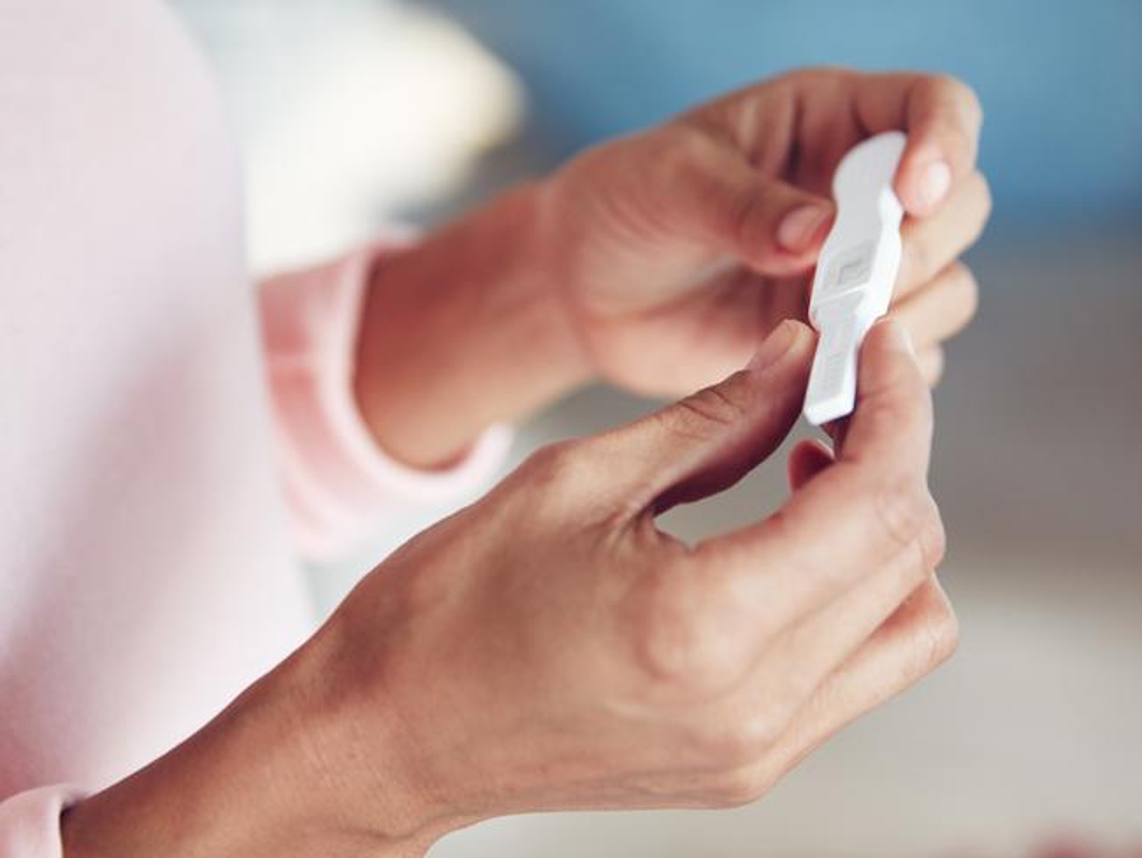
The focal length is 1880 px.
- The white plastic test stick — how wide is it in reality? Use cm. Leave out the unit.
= 2.3
